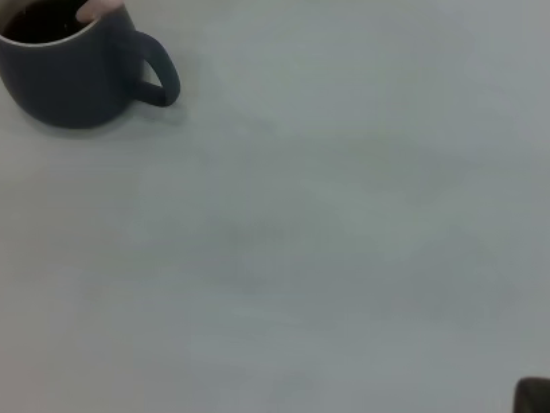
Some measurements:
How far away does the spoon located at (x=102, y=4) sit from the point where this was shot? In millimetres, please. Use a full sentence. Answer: The camera sees the spoon located at (x=102, y=4) at a depth of 524 millimetres.
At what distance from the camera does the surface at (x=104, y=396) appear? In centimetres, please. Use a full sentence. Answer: Relative to the camera, the surface at (x=104, y=396) sits at a depth of 48.8 centimetres.
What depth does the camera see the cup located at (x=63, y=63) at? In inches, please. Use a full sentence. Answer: From where the picture was taken, the cup located at (x=63, y=63) is about 20.7 inches away.
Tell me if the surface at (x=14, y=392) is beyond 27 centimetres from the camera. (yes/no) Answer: yes
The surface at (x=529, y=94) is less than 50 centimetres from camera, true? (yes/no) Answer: no
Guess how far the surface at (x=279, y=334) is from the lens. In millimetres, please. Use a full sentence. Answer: The camera is separated from the surface at (x=279, y=334) by 507 millimetres.
